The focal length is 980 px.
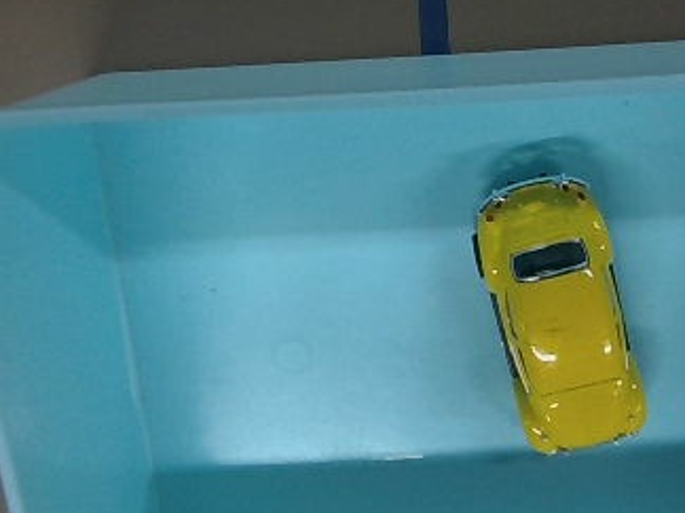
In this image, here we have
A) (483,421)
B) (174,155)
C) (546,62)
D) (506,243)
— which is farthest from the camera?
(483,421)

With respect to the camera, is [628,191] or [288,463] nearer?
[628,191]

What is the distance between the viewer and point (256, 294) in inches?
14.77

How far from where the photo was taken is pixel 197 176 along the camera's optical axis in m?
0.360

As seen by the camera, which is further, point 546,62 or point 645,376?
point 645,376

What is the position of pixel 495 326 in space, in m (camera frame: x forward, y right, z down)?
(0.371, 0.059, 0.027)

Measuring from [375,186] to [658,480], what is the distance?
0.546 ft

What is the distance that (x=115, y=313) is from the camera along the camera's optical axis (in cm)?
37.6

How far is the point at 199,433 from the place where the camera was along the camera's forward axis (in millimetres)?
399

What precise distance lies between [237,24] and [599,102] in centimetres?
13.0

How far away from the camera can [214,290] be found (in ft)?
1.233

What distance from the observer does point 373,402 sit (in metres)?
0.387

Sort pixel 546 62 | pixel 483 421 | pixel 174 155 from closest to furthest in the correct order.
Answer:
pixel 546 62 < pixel 174 155 < pixel 483 421

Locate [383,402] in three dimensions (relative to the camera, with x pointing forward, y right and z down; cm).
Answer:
(38.7, 1.6, 5.7)

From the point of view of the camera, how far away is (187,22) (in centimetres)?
34.5

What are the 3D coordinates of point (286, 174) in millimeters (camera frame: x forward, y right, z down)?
(357, -20, -30)

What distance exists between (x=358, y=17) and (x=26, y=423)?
0.170 m

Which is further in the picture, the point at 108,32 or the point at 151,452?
the point at 151,452

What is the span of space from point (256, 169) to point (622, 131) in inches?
5.20

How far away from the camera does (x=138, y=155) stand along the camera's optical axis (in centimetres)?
35.9

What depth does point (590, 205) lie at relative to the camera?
0.329 meters

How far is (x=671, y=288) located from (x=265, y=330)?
0.155 meters

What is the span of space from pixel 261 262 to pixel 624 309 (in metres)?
0.138
